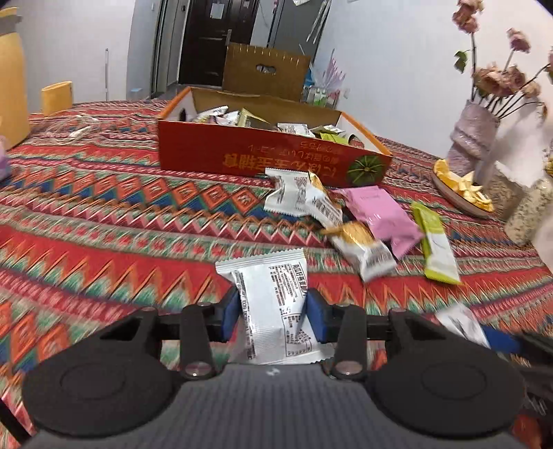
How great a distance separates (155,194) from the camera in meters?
0.272

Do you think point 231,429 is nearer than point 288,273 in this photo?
Yes

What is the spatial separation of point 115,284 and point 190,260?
69mm

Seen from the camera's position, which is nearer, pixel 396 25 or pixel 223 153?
pixel 223 153

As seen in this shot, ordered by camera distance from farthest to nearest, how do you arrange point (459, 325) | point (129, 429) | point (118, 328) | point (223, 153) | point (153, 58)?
point (153, 58) > point (223, 153) > point (459, 325) > point (118, 328) > point (129, 429)

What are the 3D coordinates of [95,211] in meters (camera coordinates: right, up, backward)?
(-0.192, 0.020, -0.229)

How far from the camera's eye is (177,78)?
3.861 metres

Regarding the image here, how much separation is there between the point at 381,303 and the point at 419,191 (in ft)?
1.055

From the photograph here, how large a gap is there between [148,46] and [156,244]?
3349 millimetres

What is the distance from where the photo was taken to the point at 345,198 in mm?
298

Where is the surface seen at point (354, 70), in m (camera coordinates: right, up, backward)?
(0.589, 1.187, -1.592)

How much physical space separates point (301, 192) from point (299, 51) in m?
2.945

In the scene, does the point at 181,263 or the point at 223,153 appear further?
the point at 223,153

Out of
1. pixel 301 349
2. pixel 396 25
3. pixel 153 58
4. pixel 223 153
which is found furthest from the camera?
pixel 153 58

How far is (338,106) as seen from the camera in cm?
184.7

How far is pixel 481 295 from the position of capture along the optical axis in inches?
10.01

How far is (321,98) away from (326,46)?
0.994 meters

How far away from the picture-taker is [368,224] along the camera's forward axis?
26.0 cm

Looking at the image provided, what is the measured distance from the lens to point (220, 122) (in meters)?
0.388

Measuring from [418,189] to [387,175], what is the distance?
71mm

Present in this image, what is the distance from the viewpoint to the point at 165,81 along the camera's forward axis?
325.2 centimetres

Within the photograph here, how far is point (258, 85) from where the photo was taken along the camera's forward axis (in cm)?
106.2

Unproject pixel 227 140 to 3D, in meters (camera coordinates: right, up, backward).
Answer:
(-0.058, 0.109, -0.297)
